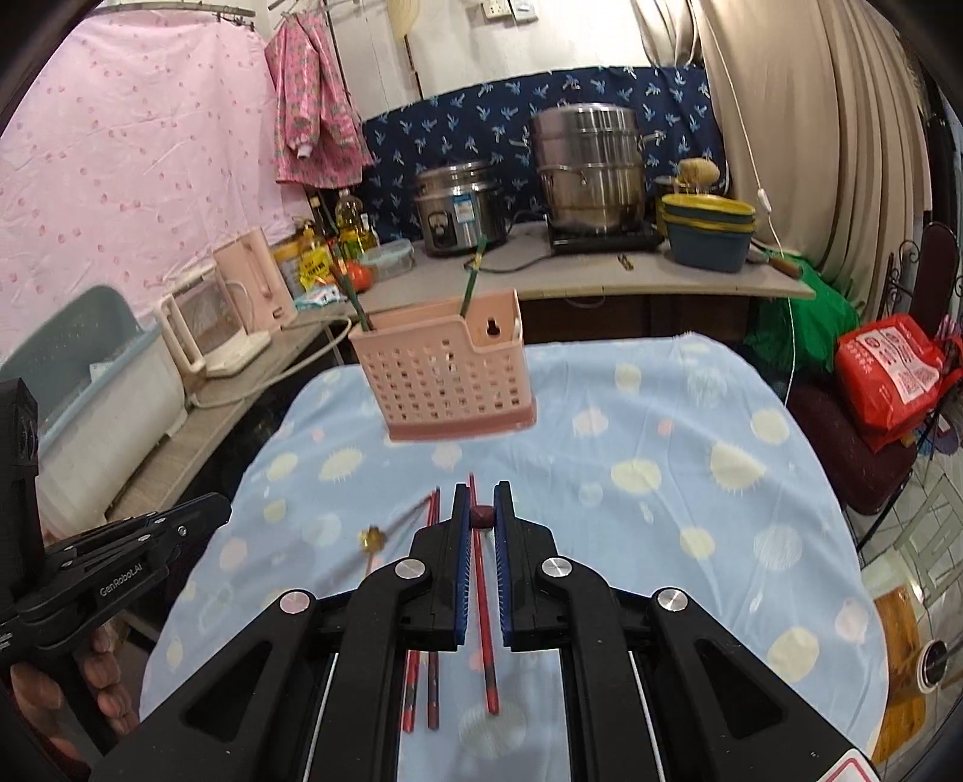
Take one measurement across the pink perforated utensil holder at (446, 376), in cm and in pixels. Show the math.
Actual size ≈ 16.2 cm
Opposite edges: (431, 302), (453, 438)
Size in pixels = √((453 − 431)² + (438 − 302)²) = 138 px
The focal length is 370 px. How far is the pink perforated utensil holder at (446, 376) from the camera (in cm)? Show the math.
Distance from the camera = focal length × actual size / size in pixels = 370 × 16.2 / 138 = 43.4 cm
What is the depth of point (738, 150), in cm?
68.7
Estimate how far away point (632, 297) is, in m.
0.775
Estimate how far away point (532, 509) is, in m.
0.340
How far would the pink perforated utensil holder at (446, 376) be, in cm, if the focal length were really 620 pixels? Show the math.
Distance from the camera = focal length × actual size / size in pixels = 620 × 16.2 / 138 = 72.8 cm
